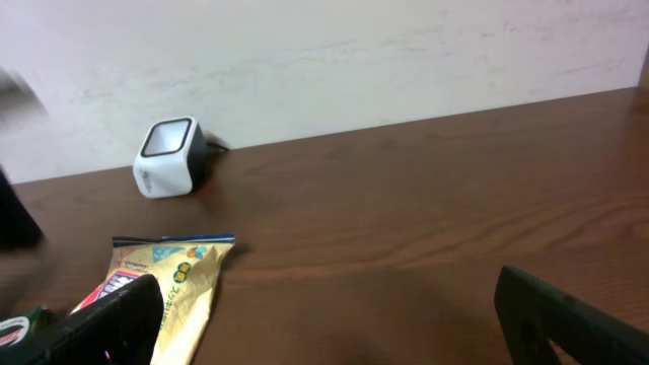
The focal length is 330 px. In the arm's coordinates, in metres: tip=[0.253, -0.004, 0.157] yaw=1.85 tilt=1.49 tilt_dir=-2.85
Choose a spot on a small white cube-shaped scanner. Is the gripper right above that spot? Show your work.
Small white cube-shaped scanner: at (169, 166)
Spot straight below the gripper: below the picture
Offset right in the picture ≈ -0.245 m
Offset up in the picture ≈ 0.358 m
Picture right, in the arm's axes = (cos(yaw), sin(yaw)) = (cos(1.85), sin(1.85)) = (-0.276, 0.961)
Picture up, in the arm's axes = (-sin(yaw), cos(yaw)) = (-0.961, -0.276)
Move = offset right × picture right + offset up × picture up = -0.245 × (-0.276, 0.961) + 0.358 × (-0.961, -0.276) = (-0.276, -0.334) m
Goal = tip + move = (0.253, -0.004) + (-0.276, -0.334) = (-0.023, -0.338) m
Length of the move = √((-0.276)² + (-0.334)²) = 0.433 m
Lined up (within 0.02 m)? 0.433 ≥ 0.02, so no
